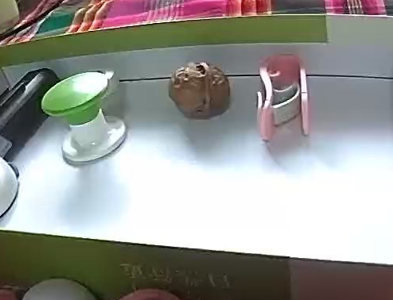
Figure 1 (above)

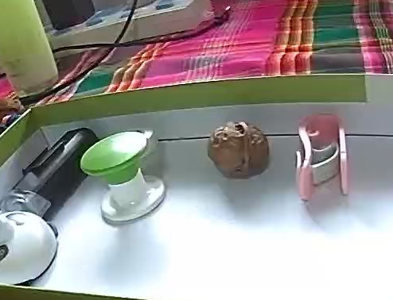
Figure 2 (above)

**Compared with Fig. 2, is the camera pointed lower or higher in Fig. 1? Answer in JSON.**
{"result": "lower"}

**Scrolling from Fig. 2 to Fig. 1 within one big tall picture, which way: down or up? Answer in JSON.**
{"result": "down"}

